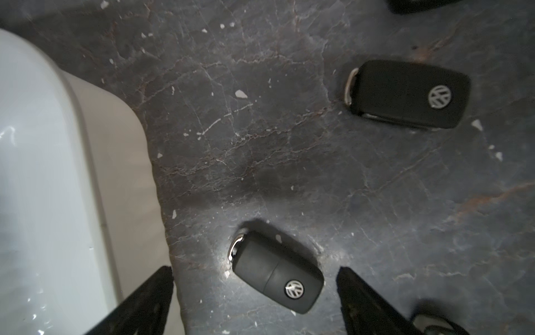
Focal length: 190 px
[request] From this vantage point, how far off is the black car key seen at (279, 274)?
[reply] 13.2 cm.
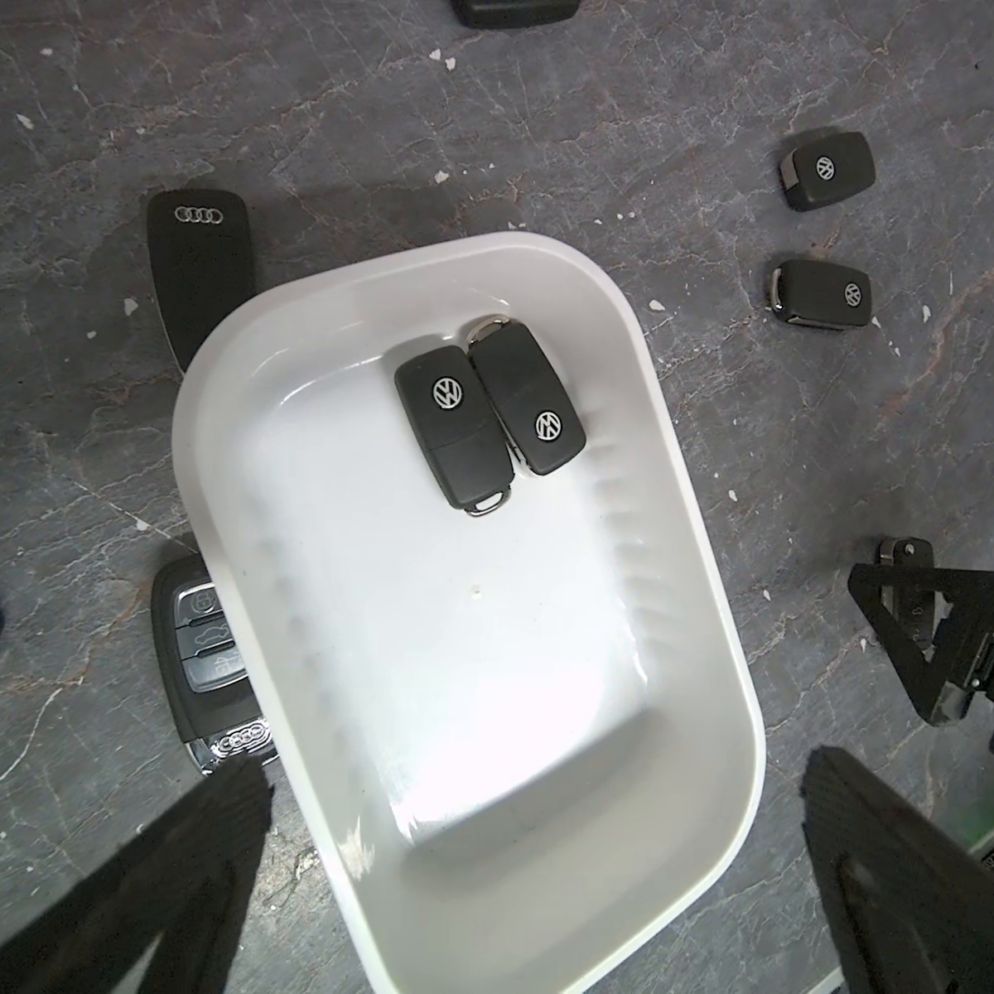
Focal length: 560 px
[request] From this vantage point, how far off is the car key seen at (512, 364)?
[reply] 24.4 cm.
